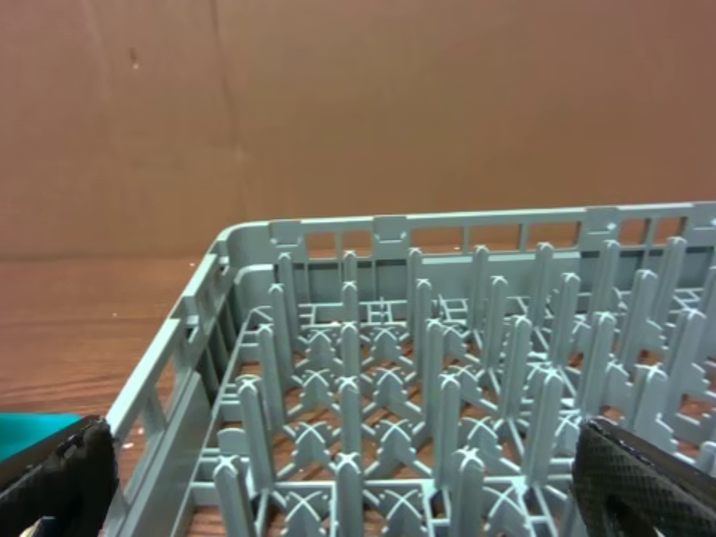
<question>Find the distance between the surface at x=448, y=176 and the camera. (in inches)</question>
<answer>23.4 in</answer>
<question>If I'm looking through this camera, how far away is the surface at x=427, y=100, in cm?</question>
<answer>55.5 cm</answer>
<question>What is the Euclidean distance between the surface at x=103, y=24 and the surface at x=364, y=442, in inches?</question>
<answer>20.0 in</answer>
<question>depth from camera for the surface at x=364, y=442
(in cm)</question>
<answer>32.7 cm</answer>
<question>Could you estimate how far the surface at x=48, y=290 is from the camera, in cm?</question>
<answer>55.9 cm</answer>
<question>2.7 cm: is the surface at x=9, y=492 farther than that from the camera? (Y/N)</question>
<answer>Y</answer>
